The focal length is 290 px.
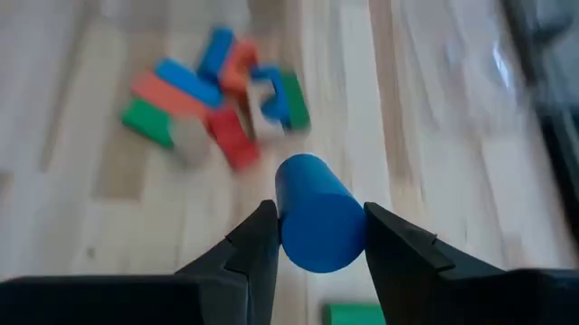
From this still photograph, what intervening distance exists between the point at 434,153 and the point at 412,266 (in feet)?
1.078

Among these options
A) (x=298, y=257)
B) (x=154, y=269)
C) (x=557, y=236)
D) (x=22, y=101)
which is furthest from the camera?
(x=557, y=236)

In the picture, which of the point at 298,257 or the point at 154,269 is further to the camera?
the point at 154,269

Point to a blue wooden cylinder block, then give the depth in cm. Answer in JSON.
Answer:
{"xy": [316, 224], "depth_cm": 9.6}

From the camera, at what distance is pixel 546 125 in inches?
15.65

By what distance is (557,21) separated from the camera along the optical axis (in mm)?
452

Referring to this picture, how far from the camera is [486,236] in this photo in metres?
0.331

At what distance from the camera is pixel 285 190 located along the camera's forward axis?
0.113m

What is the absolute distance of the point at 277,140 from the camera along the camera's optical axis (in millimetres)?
323

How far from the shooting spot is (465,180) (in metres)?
0.352

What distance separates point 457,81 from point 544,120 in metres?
0.132

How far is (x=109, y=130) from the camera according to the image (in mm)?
303

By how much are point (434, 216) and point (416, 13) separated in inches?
11.97

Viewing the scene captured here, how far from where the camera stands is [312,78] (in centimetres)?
36.5

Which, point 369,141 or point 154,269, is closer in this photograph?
point 154,269

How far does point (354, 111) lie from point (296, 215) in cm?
28.6

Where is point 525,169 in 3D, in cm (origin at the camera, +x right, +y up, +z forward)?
(29.6, -0.6, 37.1)

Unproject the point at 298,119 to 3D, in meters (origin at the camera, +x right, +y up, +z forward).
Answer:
(0.004, 0.050, 0.325)
